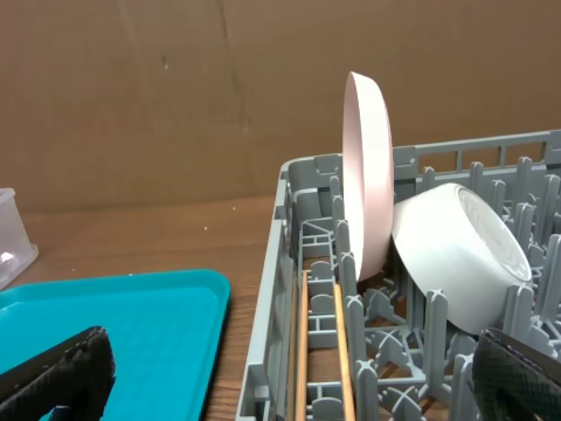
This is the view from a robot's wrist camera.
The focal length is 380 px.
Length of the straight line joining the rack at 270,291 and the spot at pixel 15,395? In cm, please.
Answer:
19.1 centimeters
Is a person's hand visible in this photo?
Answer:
No, no person's hand is visible.
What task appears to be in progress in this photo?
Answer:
Handling dishes in a rack
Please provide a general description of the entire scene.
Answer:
A grey rack stands on a brown wooden surface, holding a pale pink plate, a white bowl-like dish and some thin sticks. A turquoise tray lies to the left, with part of a translucent container visible at the left edge. Two dark gripper fingers extend into the view from the lower corners.
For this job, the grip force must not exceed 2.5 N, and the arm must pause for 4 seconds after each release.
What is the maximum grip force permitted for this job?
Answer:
2.5 N
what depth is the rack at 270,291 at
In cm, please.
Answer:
25.1 centimeters
